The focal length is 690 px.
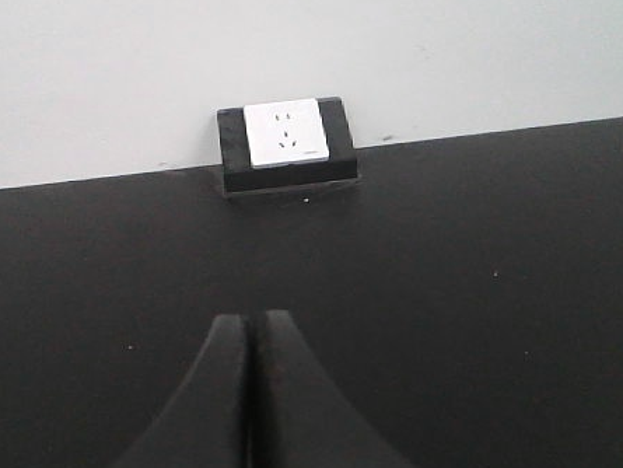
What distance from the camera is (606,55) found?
2.736 feet

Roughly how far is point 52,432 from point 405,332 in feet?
0.808

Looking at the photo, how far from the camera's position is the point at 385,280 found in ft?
1.859

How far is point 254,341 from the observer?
4.15 inches

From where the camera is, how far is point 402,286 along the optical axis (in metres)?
0.559

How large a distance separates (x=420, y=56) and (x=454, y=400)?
46.9cm

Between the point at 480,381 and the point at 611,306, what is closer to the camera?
the point at 480,381

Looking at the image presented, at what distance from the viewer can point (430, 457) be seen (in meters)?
0.405

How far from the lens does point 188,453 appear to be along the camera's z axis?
7.5cm

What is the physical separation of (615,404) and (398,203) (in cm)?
29.9

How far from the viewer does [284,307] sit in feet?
1.770

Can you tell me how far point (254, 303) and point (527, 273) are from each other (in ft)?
0.715

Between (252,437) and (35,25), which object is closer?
(252,437)

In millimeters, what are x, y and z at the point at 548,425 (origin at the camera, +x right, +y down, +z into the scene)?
(136, 110, 424)

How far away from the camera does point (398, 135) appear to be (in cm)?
83.8

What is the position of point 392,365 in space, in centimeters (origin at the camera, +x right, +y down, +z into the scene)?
(5.4, 8.7, 47.5)

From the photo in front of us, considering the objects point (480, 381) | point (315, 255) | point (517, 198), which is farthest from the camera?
point (517, 198)

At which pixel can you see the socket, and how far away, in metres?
[287,142], 0.748 metres
